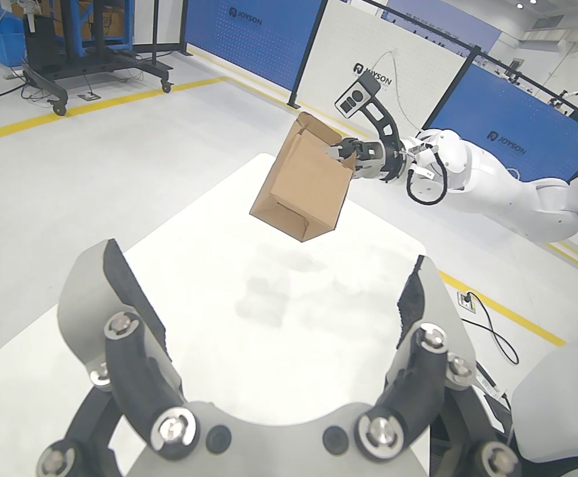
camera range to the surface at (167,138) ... 186.5 cm.
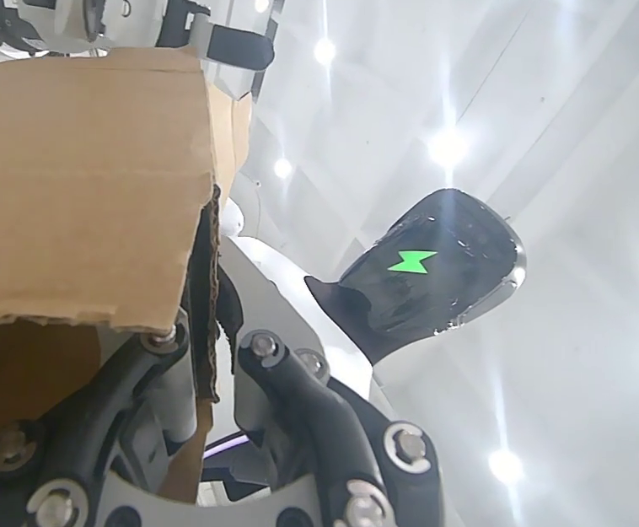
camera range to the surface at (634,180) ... 351.8 cm.
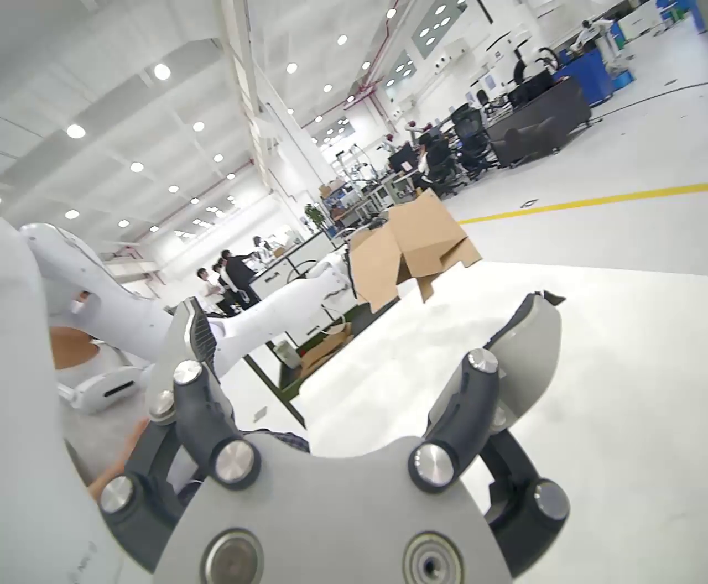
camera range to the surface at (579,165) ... 209.6 cm.
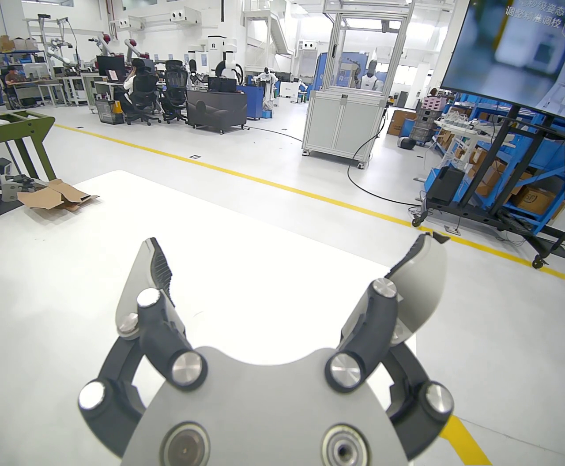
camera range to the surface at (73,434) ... 21.3 cm.
